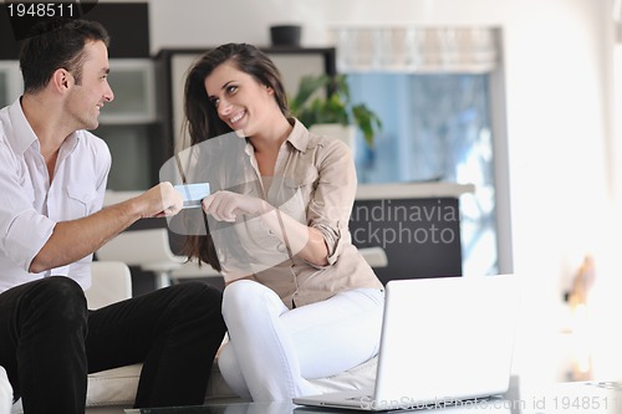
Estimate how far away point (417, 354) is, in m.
2.401
